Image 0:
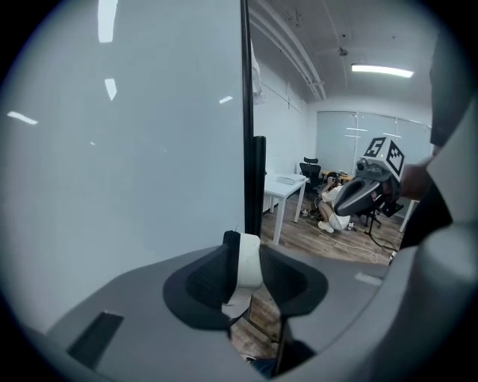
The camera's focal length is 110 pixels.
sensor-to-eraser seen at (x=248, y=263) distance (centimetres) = 10
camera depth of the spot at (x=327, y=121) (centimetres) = 240
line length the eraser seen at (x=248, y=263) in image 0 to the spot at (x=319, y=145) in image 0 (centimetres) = 375
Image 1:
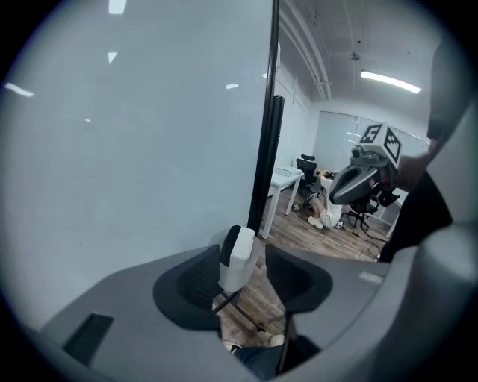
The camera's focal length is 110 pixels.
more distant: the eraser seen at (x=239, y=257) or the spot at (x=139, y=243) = eraser seen at (x=239, y=257)
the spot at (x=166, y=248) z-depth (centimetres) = 12
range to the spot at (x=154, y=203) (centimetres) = 9
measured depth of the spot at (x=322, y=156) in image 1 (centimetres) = 278
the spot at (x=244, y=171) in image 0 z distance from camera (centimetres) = 17
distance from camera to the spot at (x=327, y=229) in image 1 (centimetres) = 159
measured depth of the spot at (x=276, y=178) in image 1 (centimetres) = 122
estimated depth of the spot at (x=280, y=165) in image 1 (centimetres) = 216
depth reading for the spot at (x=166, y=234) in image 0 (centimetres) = 11
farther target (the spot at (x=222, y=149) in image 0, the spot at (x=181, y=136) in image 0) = spot at (x=222, y=149) in image 0
